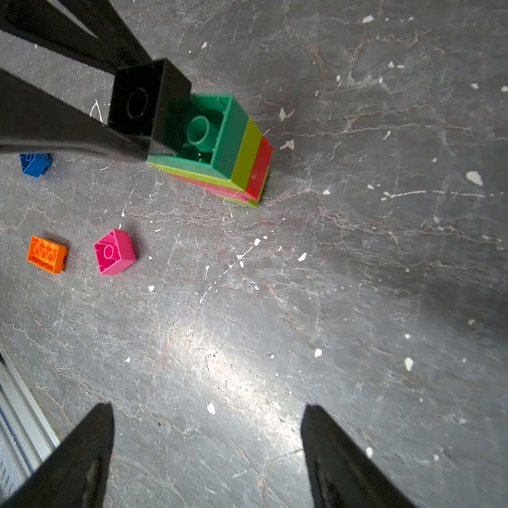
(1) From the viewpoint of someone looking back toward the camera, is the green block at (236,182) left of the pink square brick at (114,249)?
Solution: Yes.
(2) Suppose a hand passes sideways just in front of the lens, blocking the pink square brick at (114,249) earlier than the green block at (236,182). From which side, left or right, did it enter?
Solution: Left.
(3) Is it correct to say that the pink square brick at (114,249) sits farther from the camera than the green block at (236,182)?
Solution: Yes.
